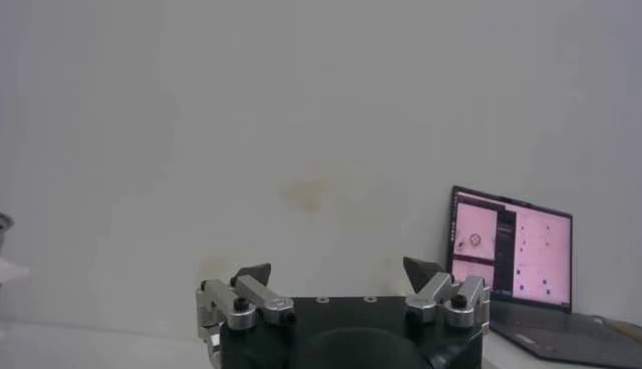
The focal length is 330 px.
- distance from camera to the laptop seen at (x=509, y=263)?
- 31.2 inches.
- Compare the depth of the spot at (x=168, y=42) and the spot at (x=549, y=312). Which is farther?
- The spot at (x=549, y=312).
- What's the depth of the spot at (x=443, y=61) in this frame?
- 31.0 inches.
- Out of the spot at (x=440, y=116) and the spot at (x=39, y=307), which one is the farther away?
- The spot at (x=440, y=116).
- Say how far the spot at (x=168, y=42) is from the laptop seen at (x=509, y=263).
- 35.5 inches.
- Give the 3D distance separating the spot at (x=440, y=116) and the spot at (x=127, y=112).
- 26.6 inches.
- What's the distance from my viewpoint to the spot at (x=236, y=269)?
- 26.4 inches.
